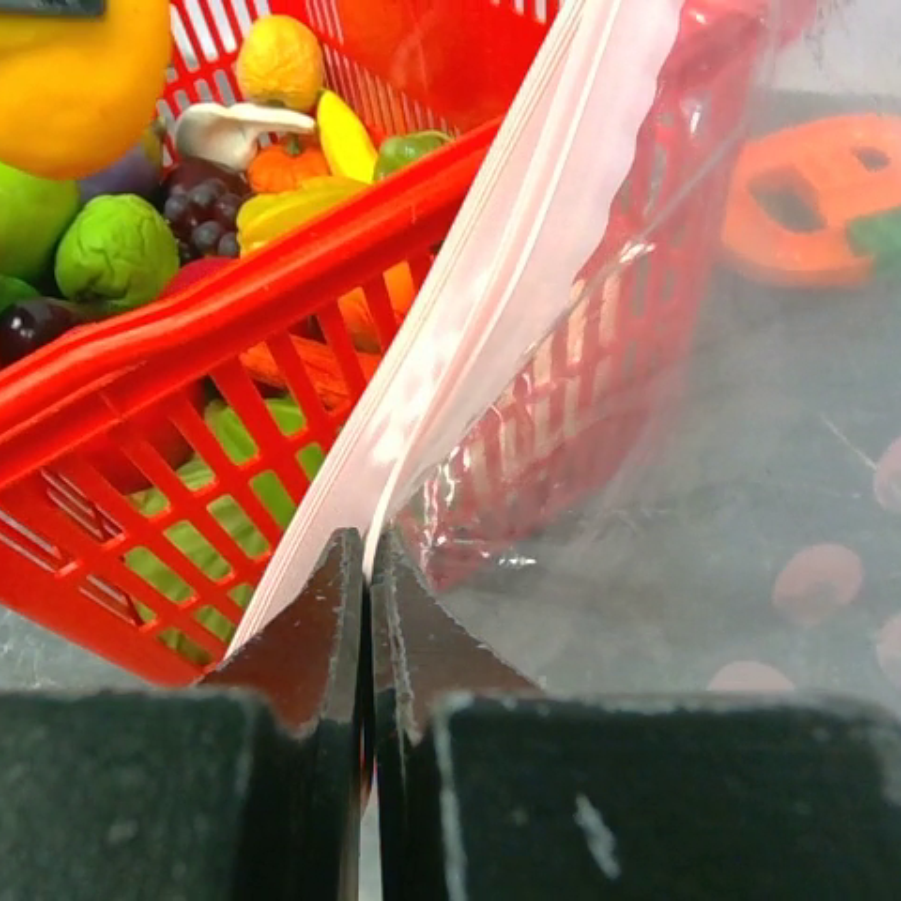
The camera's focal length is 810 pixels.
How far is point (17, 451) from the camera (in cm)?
18.8
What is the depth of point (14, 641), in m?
0.442
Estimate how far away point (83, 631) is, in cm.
26.2
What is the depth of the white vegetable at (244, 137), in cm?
54.8
